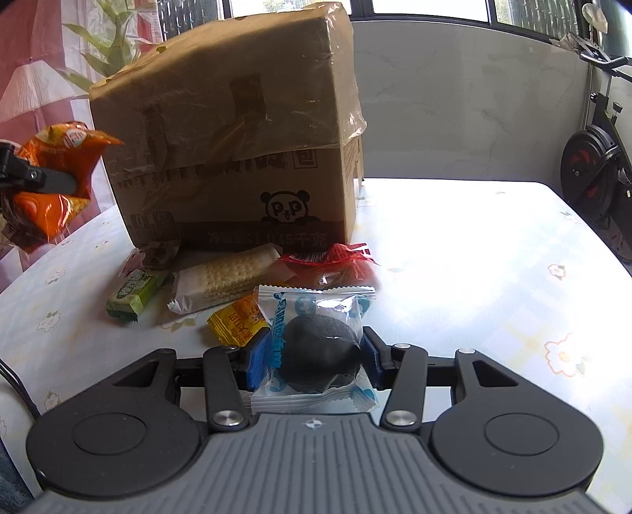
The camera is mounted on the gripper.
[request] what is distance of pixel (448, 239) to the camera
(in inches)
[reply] 10.9 in
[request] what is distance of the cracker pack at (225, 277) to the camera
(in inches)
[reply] 9.3 in
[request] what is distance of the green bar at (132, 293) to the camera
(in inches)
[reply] 9.3 in
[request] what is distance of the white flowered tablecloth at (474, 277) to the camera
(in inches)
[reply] 8.7 in
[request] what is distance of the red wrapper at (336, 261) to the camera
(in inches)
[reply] 9.3 in
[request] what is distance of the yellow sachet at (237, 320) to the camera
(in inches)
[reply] 8.0 in
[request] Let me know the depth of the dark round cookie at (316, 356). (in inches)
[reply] 4.4 in
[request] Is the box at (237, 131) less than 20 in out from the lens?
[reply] yes
